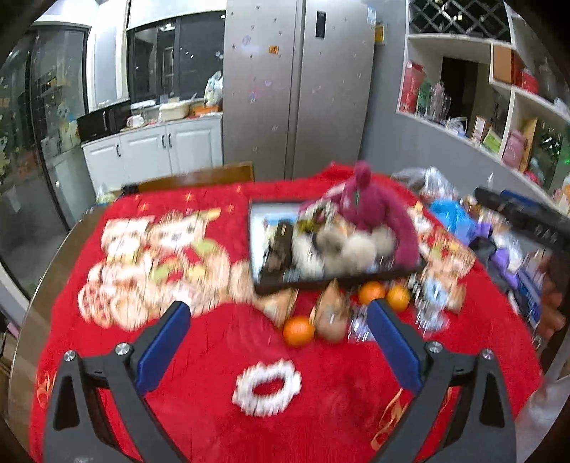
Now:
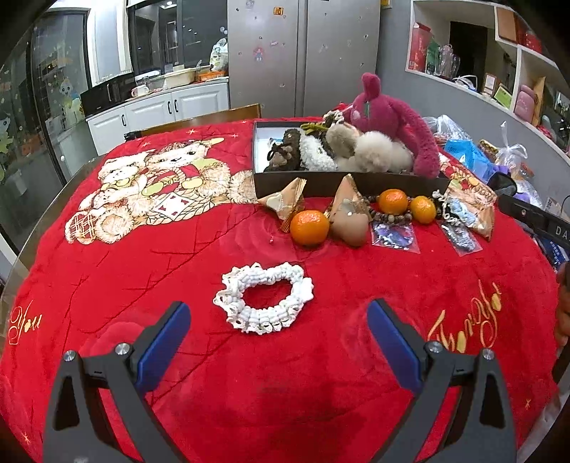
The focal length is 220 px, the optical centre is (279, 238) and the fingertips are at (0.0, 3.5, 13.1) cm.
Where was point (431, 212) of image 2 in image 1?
[405, 302]
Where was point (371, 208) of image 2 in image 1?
[351, 303]
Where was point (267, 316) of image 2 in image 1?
[268, 404]
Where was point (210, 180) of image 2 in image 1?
[212, 270]
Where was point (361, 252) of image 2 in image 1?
[339, 349]
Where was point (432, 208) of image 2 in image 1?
[405, 299]
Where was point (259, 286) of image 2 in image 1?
[262, 384]
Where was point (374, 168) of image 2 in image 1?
[357, 272]
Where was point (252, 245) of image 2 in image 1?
[254, 345]
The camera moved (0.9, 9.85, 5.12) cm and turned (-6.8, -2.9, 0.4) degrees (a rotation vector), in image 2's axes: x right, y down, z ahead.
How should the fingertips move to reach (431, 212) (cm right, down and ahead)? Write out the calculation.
In image 1: (405, 302)
Lens distortion: too large to triangulate
Depth ≈ 23.6 cm
Right of the camera ≈ 20.0 cm
Down from the camera ≈ -3.4 cm
Offset = (right, down, depth) - fingertips = (20.0, -3.4, 23.6) - (0.0, 3.5, 13.1) = (20.0, -6.9, 10.5) cm
Would the fingertips close on that exact spot? no
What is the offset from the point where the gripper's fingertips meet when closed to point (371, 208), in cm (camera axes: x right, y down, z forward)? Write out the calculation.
In image 1: (351, 303)
Lens distortion: too large to triangulate
Depth ≈ 24.9 cm
Right of the camera ≈ 11.1 cm
Down from the camera ≈ -3.6 cm
Offset = (right, down, depth) - fingertips = (11.1, -3.6, 24.9) - (0.0, 3.5, 13.1) = (11.1, -7.1, 11.8) cm
Would the fingertips close on that exact spot? no
